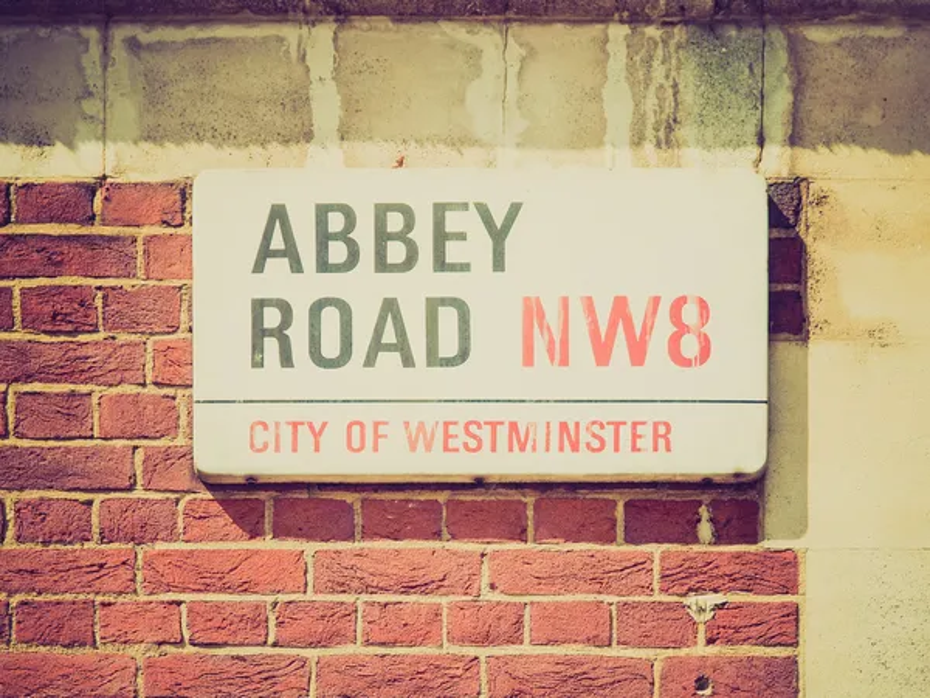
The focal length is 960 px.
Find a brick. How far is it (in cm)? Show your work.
Location: (571, 573)
Edges: (490, 571), (651, 573)
Apparent size = sqrt((651 - 490)^2 + (573 - 571)^2) = 161 px
True size: about 21.8 cm
Distance from the camera = focal length * true size / apparent size = 960 * 21.8 / 161 = 130.0 cm
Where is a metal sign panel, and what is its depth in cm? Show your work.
Location: (478, 323)
Edges: (199, 323), (766, 323)
Apparent size = 766 - 199 = 567 px
True size: about 73.9 cm
Distance from the camera = focal length * true size / apparent size = 960 * 73.9 / 567 = 125.1 cm
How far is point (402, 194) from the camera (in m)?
1.259
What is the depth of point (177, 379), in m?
1.297
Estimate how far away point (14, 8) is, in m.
1.278
